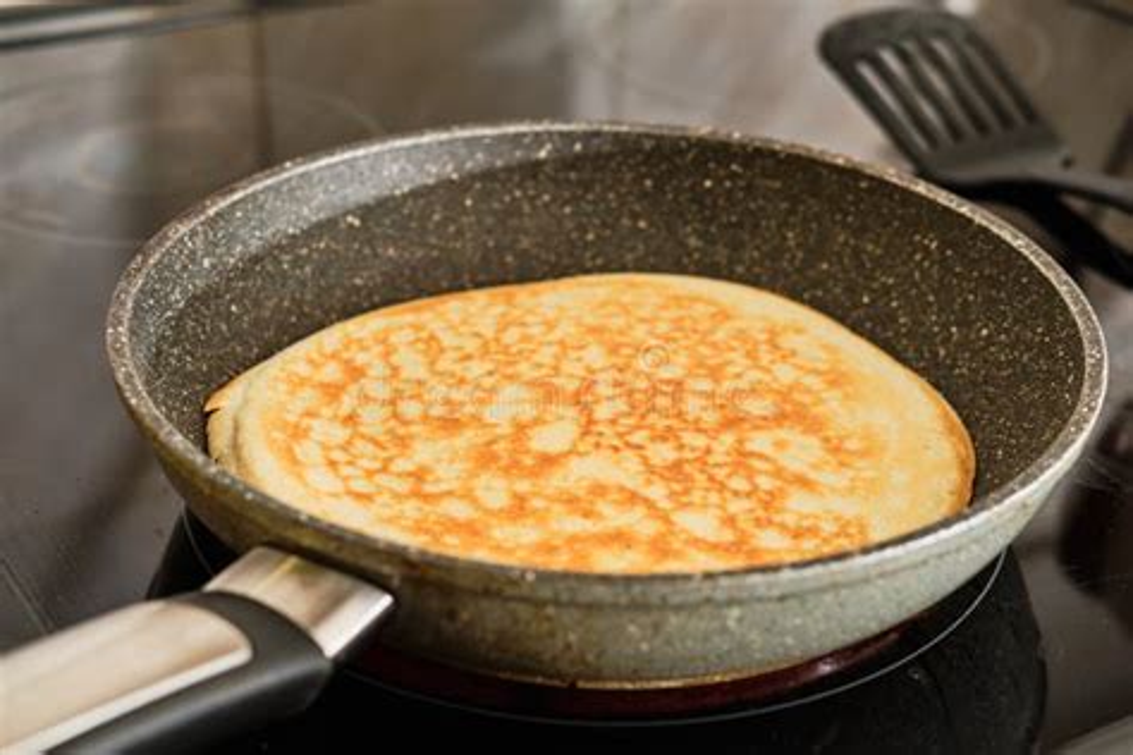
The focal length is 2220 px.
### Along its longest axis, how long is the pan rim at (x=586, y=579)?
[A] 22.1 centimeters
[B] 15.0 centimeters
[A] 22.1 centimeters

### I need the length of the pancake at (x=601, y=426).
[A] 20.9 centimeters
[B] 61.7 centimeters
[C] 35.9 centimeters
[A] 20.9 centimeters

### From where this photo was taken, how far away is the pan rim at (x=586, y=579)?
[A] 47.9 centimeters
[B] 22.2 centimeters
[A] 47.9 centimeters

